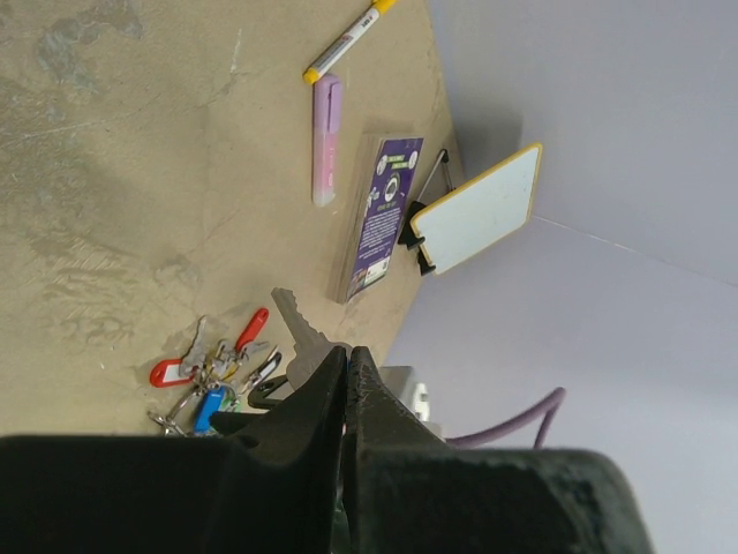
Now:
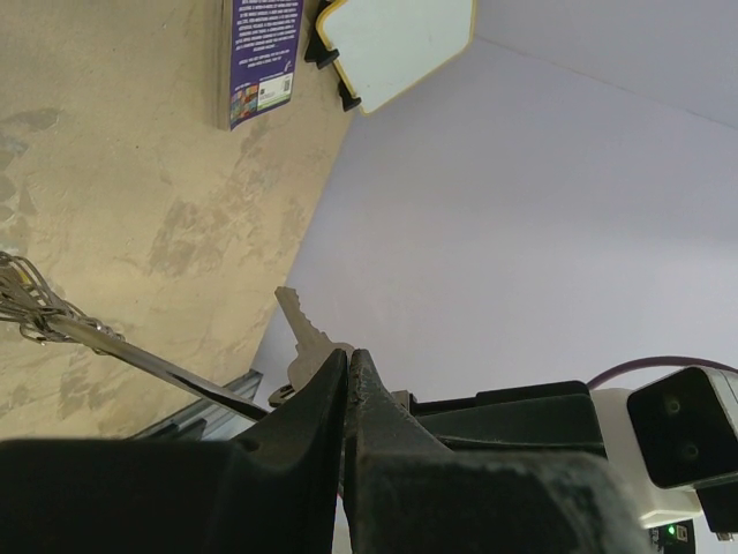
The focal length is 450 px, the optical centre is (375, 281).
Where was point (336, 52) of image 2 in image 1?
[423, 238]
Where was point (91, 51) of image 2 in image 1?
[275, 263]
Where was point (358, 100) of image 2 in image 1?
[433, 267]
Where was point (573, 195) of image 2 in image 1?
[627, 354]
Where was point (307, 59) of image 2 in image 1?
[399, 243]
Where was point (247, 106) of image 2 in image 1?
[358, 285]
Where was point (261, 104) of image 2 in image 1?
[366, 281]
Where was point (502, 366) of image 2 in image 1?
hidden
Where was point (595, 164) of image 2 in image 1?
[645, 326]
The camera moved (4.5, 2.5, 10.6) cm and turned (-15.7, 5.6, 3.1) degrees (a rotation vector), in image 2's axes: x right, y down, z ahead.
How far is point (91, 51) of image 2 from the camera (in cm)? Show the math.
Same point in image 1: (275, 263)
Lens distortion: small
Corrected for the turn = (275, 263) rotated by (15.7, -5.6, -3.1) degrees = (217, 140)
Parallax in x = 217 − 91 = 126 px
Pixels from centre = 217 − 375 = -158 px
Depth = (focal length × move right − pixels from centre × move ahead) / parallax = (450 × 4.5 − (-158) × 10.6) / 126 = (2025 − (-1674.8)) / 126 = 3699.8 / 126 = 29.4 cm
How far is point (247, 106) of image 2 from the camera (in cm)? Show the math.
Same point in image 1: (358, 285)
Lens distortion: small
Corrected for the turn = (358, 285) rotated by (15.7, -5.6, -3.1) degrees = (309, 160)
Parallax in x = 309 − 247 = 62 px
Pixels from centre = 309 − 375 = -66 px
Depth = (focal length × move right − pixels from centre × move ahead) / parallax = (450 × 4.5 − (-66) × 10.6) / 62 = (2025 − (-699.6)) / 62 = 2724.6 / 62 = 43.9 cm
